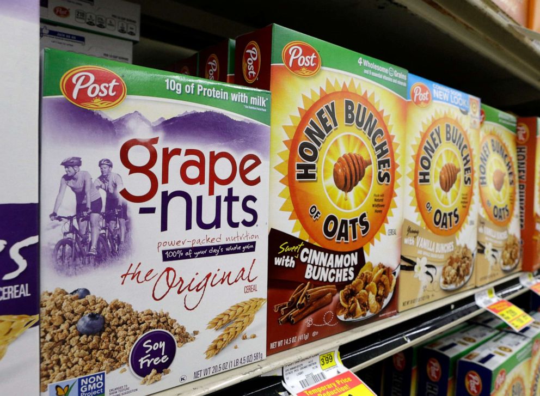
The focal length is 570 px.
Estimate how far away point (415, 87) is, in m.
0.669
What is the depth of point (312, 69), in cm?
54.1
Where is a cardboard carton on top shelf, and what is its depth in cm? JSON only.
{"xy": [330, 182], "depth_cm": 56.4}
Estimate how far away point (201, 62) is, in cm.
58.5
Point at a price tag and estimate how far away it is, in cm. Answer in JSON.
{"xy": [503, 309], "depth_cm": 82.2}
